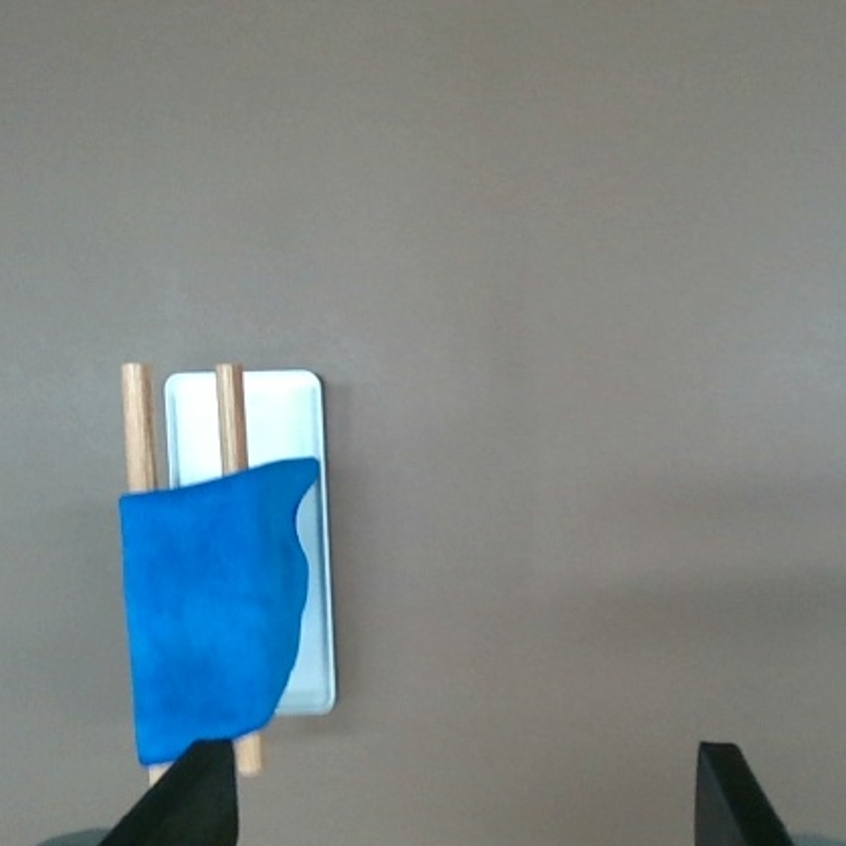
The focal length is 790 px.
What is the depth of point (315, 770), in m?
0.571
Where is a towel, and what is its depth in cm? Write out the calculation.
Position in the image: (208, 606)
Edges: (217, 479), (237, 737)
Size in the image = √((237 − 217)² + (737 − 479)²) = 259 px
True size ≈ 15.0 cm
Distance from the camera = focal length × true size / size in the image = 790 × 15.0 / 259 = 45.8 cm
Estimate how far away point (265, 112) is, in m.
0.535
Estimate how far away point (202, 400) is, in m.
0.536
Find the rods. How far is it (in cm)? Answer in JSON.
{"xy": [134, 412], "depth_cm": 41.4}
